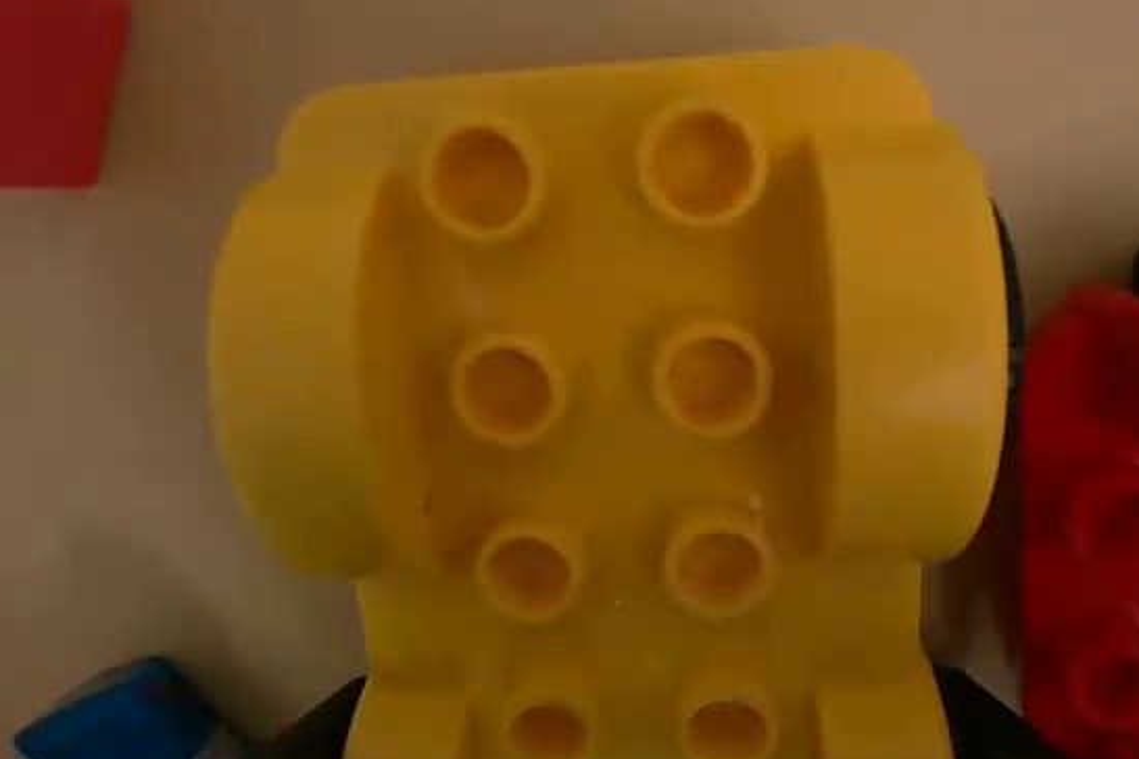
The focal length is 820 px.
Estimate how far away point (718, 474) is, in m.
0.064
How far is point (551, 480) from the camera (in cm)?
6.5
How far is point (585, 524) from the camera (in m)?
0.066
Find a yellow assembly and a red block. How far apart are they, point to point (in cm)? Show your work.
Yellow assembly: at (612, 363), depth ≈ 6.2 cm
Red block: at (44, 36), depth ≈ 7.2 cm
Offset in the image plane ≈ 5.9 cm
Depth offset = 7.2 - 6.2 = 1.0 cm
Distance = sqrt(offset in the image plane^2 + depth offset^2) = sqrt(5.9^2 + 1.0^2) = 6.0 cm
